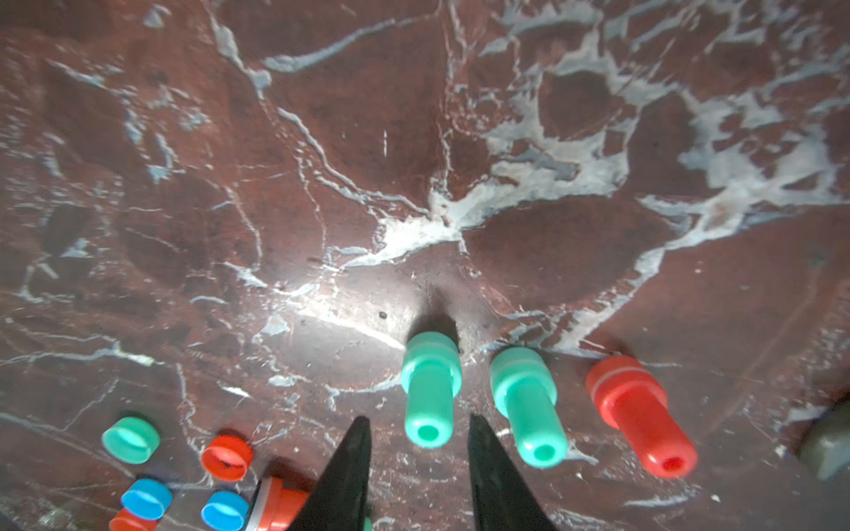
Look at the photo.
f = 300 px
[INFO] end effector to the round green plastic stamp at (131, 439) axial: 46 mm
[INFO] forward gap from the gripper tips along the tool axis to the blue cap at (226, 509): 40 mm
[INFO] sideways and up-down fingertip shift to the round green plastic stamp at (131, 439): left by 165 mm and down by 73 mm
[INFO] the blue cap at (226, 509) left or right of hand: left
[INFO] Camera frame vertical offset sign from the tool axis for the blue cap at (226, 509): down
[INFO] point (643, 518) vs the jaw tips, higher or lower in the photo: lower
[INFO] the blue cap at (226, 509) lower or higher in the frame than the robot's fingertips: lower
